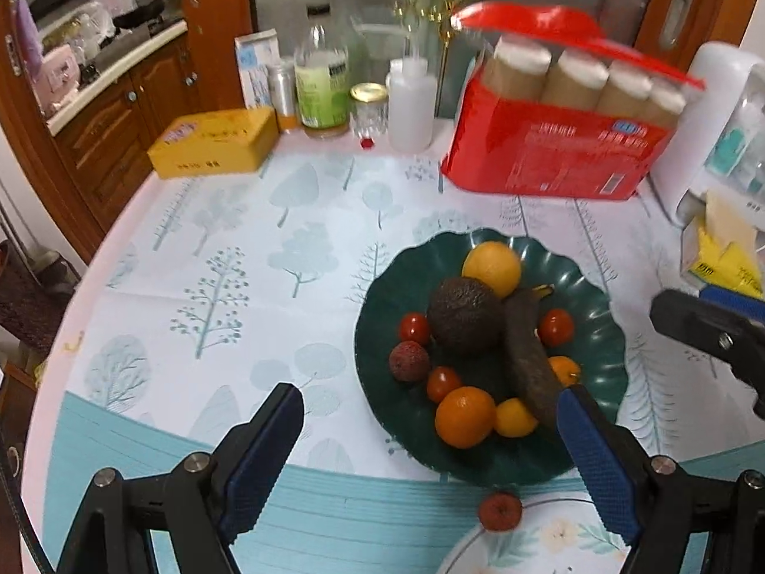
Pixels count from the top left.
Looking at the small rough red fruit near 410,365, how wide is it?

31 millimetres

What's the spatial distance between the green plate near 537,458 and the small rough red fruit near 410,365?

124 millimetres

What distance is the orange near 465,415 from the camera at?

236 millimetres

